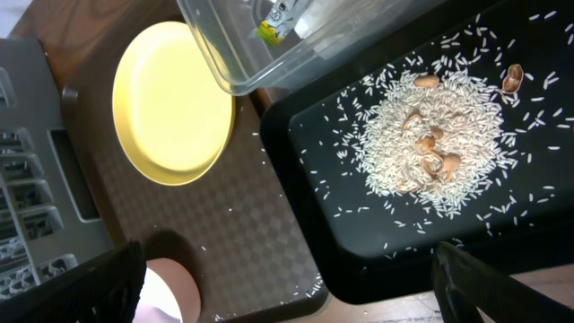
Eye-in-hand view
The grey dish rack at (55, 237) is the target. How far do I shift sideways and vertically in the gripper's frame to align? Move the gripper 0.300 m to the left and 0.176 m down.
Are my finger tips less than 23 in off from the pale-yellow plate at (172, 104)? yes
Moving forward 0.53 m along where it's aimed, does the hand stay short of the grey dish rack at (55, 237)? no
